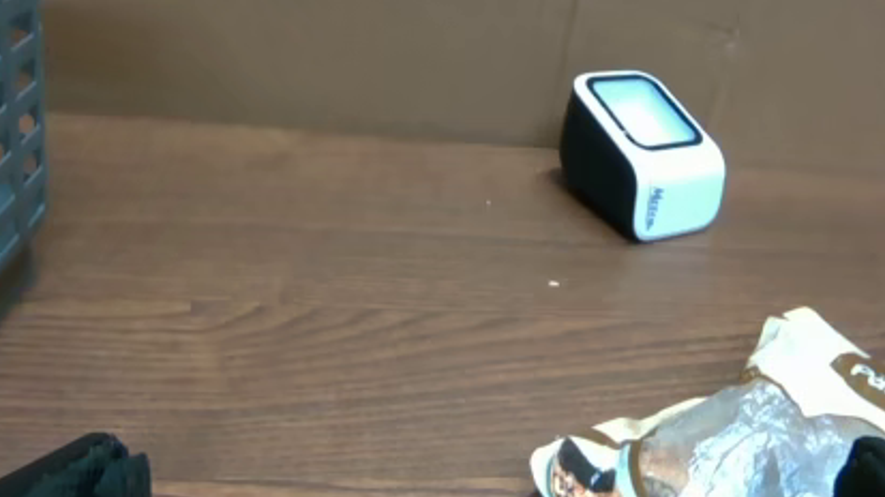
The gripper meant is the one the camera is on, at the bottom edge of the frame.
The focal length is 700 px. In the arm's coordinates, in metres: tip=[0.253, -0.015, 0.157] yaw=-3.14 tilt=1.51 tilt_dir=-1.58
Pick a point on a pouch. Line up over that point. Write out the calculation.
Pouch: pixel (787, 465)
Spot straight below the gripper: below the image
Error right in the image ≈ 0.148 m
Error up in the image ≈ 0.131 m
Image right, in the arm's axes = (cos(yaw), sin(yaw)) = (cos(-3.14), sin(-3.14)) = (-1.000, -0.002)
Image up, in the arm's axes = (-sin(yaw), cos(yaw)) = (0.002, -1.000)
Move = error right · image right + error up · image up = 0.148 · (-1.000, -0.002) + 0.131 · (0.002, -1.000) = (-0.148, -0.131) m
Goal = tip + move = (0.253, -0.015) + (-0.148, -0.131) = (0.105, -0.146) m
Distance to move = √((-0.148)² + (-0.131)²) = 0.198 m
Lined up before moving (within 0.02 m)? 0.198 ≥ 0.02, so no
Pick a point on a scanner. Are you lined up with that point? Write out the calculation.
Scanner: pixel (643, 155)
Spot straight below the gripper: below the image
Error right in the image ≈ 0.140 m
Error up in the image ≈ 0.390 m
Image right, in the arm's axes = (cos(yaw), sin(yaw)) = (cos(-3.14), sin(-3.14)) = (-1.000, -0.002)
Image up, in the arm's axes = (-sin(yaw), cos(yaw)) = (0.002, -1.000)
Move = error right · image right + error up · image up = 0.140 · (-1.000, -0.002) + 0.390 · (0.002, -1.000) = (-0.139, -0.390) m
Goal = tip + move = (0.253, -0.015) + (-0.139, -0.390) = (0.114, -0.405) m
Distance to move = √((-0.139)² + (-0.390)²) = 0.414 m
Lined up (within 0.02 m)? 0.414 ≥ 0.02, so no
